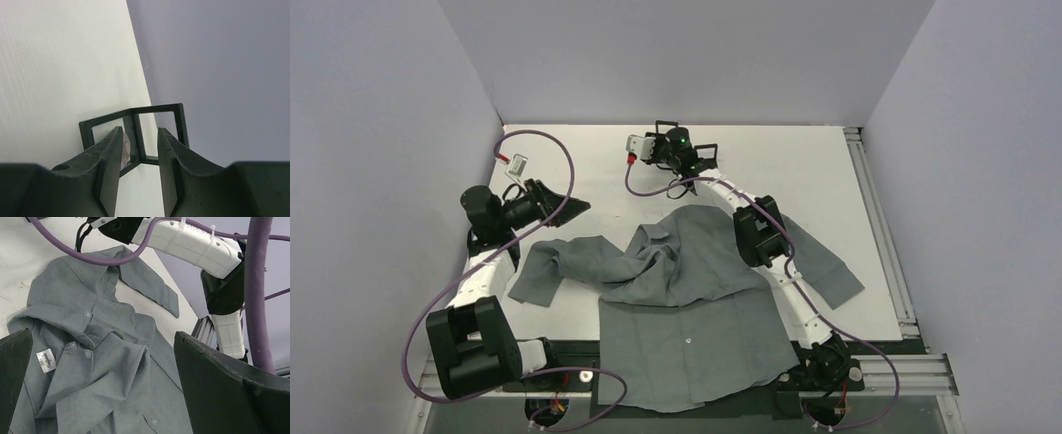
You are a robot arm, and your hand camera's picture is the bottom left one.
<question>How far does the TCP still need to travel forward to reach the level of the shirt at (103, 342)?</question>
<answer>10.4 centimeters from the fingertips.</answer>
